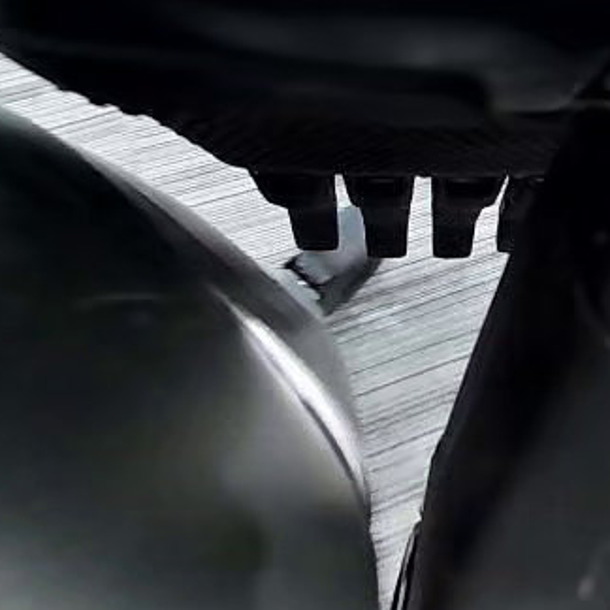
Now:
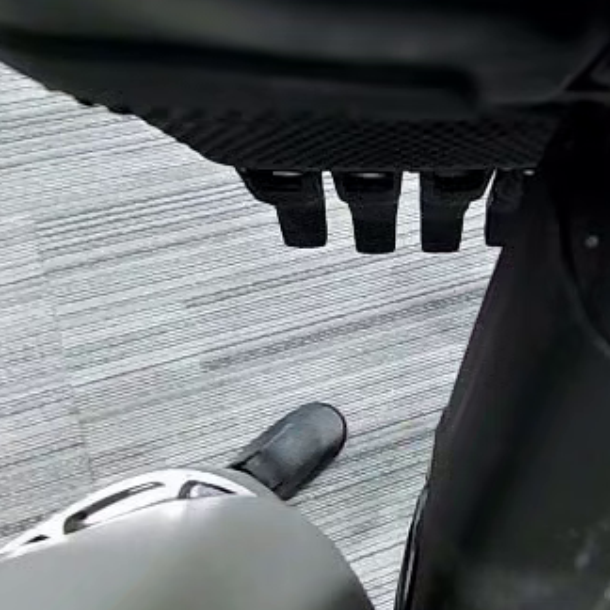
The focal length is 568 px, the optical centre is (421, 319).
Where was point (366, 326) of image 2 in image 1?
hidden
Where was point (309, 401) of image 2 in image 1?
hidden
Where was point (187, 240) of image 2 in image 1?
hidden
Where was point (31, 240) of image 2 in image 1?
hidden
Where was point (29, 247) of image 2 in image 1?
hidden
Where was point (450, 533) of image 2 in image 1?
on the gripper
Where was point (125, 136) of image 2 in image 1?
out of view
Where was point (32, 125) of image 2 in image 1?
out of view
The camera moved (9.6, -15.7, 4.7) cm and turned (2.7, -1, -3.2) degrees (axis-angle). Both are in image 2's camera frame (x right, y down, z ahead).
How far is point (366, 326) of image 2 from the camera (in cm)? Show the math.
Same point in image 1: hidden, so can't triangulate
Depth by eye ~ 62.1 cm
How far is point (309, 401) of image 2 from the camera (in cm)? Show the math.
Same point in image 1: hidden, so can't triangulate
Depth by eye ~ 59.6 cm
